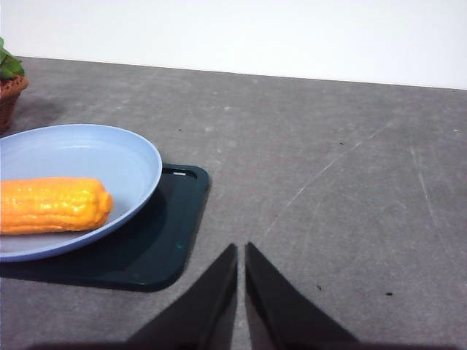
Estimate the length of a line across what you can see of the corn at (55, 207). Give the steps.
True size ≈ 4.4 cm
Edge pixels: (54, 177), (57, 232)
Size in the image = √((57 − 54)² + (232 − 177)²) = 55 px
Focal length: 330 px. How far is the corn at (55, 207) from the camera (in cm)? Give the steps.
Distance from the camera = focal length × true size ÷ size in the image = 330 × 4.4 ÷ 55 = 26.4 cm
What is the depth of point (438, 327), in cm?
22.7
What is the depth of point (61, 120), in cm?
46.7
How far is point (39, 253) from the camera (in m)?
0.23
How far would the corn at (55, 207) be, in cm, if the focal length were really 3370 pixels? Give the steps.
Distance from the camera = focal length × true size ÷ size in the image = 3370 × 4.4 ÷ 55 = 269.6 cm
